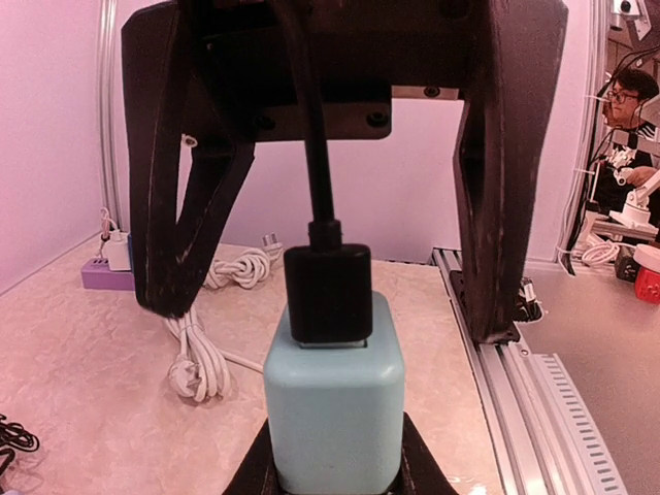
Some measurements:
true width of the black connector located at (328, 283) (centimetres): 1.5
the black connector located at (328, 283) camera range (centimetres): 6.6
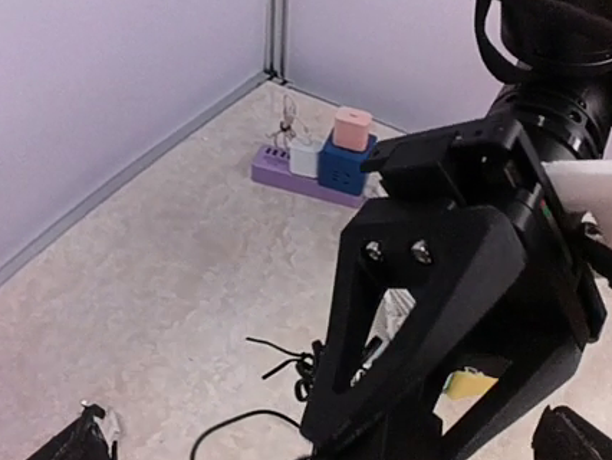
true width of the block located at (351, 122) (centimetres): 4.3
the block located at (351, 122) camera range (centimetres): 59.6
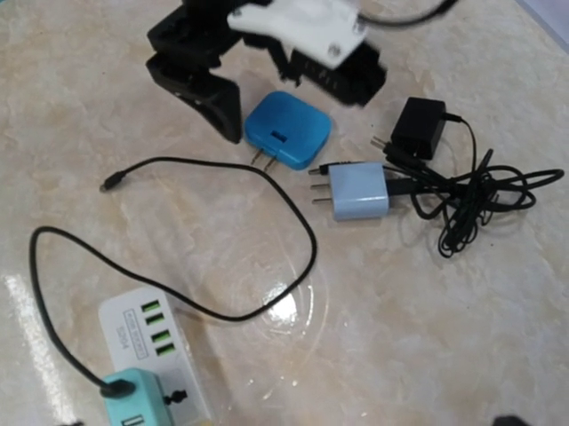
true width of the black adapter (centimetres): 3.8
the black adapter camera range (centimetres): 36.6
